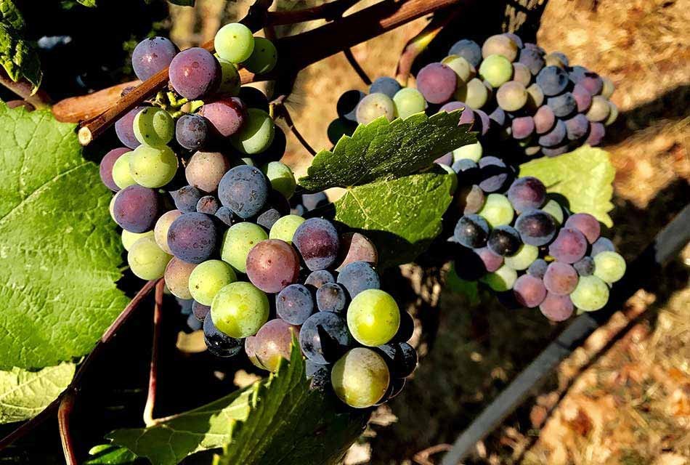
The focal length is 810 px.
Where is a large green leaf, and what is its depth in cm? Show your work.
Pixel: (386, 150)
Opposite edges: (301, 178), (468, 126)
Span in the image = sqrt((468 - 301)**2 + (178 - 126)**2) = 175 px
Real span ~ 4.7 cm
Distance = focal length * real span / span in the image = 810 * 4.7 / 175 = 21.8 cm
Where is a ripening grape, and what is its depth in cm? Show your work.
Pixel: (373, 317)
Opposite edges: (372, 346), (374, 289)
Span in the image = sqrt((374 - 372)**2 + (346 - 289)**2) = 57 px
Real span ~ 1.3 cm
Distance = focal length * real span / span in the image = 810 * 1.3 / 57 = 18.5 cm
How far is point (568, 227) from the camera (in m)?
0.272
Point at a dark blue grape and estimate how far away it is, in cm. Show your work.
Pixel: (244, 190)
Opposite edges: (236, 166), (251, 216)
Span in the image = sqrt((251 - 236)**2 + (216 - 166)**2) = 52 px
Real span ~ 1.3 cm
Distance = focal length * real span / span in the image = 810 * 1.3 / 52 = 20.2 cm
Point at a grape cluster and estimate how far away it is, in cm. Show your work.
Pixel: (248, 227)
Opposite edges: (135, 50), (370, 405)
Span in the image = sqrt((370 - 135)**2 + (405 - 50)**2) = 426 px
Real span ~ 10.7 cm
Distance = focal length * real span / span in the image = 810 * 10.7 / 426 = 20.3 cm
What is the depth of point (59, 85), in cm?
27.9
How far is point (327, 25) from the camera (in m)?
0.255
